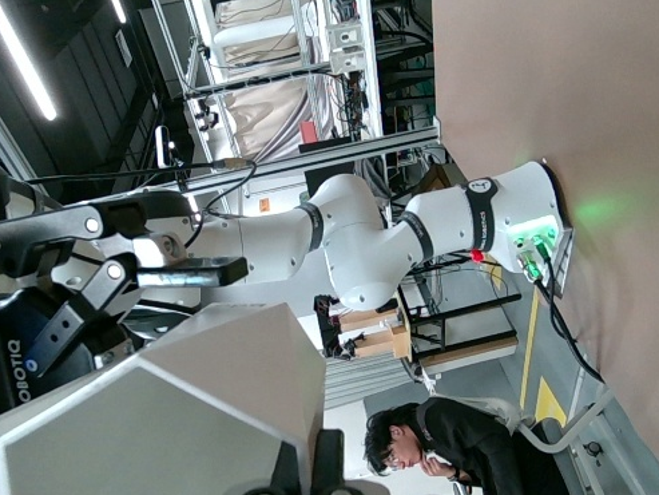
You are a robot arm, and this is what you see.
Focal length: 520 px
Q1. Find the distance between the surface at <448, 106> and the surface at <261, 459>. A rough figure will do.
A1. ~1.47m

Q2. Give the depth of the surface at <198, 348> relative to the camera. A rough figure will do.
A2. ~0.15m

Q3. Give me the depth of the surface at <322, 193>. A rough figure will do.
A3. ~0.91m

